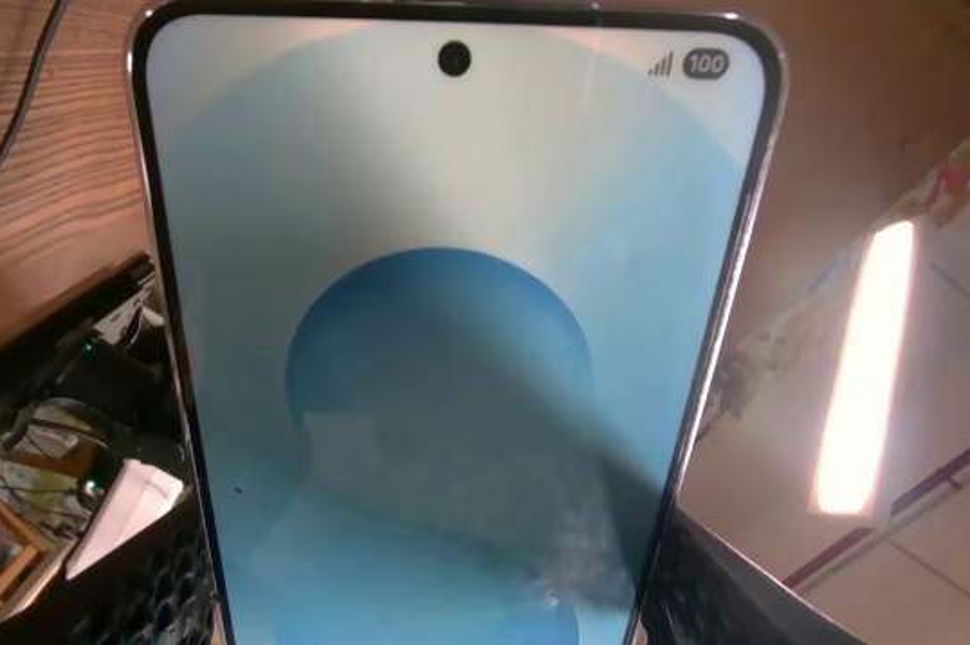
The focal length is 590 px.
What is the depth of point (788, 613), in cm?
6.1
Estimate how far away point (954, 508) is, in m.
2.010
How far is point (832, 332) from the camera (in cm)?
223.8
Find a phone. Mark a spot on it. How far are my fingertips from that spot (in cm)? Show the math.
Where the fingertips would meet: at (424, 532), depth ≈ 9.5 cm
Phone: at (455, 177), depth ≈ 6.8 cm
Forward = object depth - fingertip depth = 6.8 - 9.5 = -2.7 cm
Right of the fingertips ≈ 0.4 cm
Down from the fingertips ≈ -5.1 cm
Distance = sqrt(forward^2 + right^2 + down^2) = sqrt((-2.7)^2 + 0.4^2 + (-5.1)^2) = 5.8 cm
